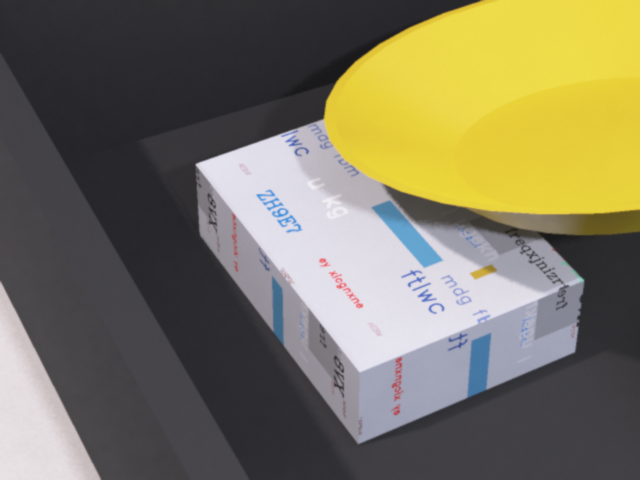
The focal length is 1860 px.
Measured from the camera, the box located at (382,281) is 49.6 centimetres away.
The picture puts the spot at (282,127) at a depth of 59.0 centimetres.
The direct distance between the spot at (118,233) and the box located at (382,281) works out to 9.6 centimetres.
